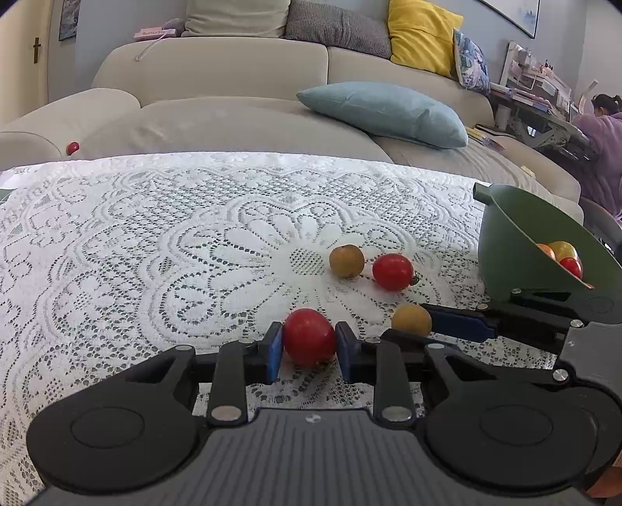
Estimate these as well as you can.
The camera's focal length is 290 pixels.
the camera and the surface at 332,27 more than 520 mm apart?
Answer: yes
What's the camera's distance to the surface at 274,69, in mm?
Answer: 957 mm
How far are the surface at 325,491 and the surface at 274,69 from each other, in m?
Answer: 1.218 m
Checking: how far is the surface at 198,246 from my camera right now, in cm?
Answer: 22.9 cm
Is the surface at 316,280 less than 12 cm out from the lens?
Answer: no
